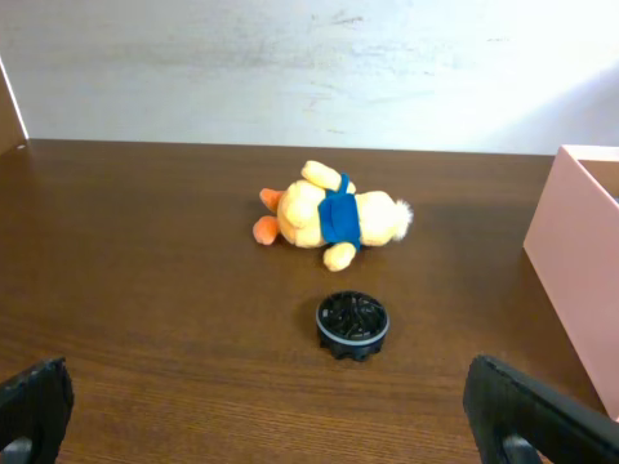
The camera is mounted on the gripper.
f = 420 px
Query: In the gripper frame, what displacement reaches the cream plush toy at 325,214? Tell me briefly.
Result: Shift 4.9 centimetres right, 8.0 centimetres down and 27.7 centimetres forward.
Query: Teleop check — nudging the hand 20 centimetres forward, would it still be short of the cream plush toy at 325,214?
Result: Yes
